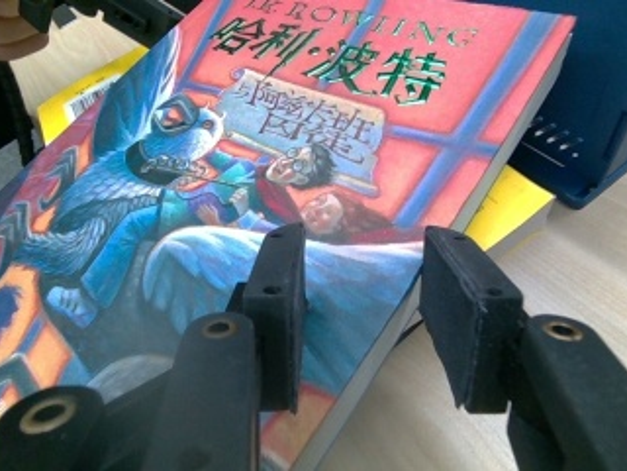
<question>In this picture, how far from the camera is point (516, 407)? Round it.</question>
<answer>around 3 inches</answer>
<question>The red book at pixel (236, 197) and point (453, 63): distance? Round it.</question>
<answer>around 3 inches</answer>
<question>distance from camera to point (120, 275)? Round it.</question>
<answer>around 5 inches</answer>
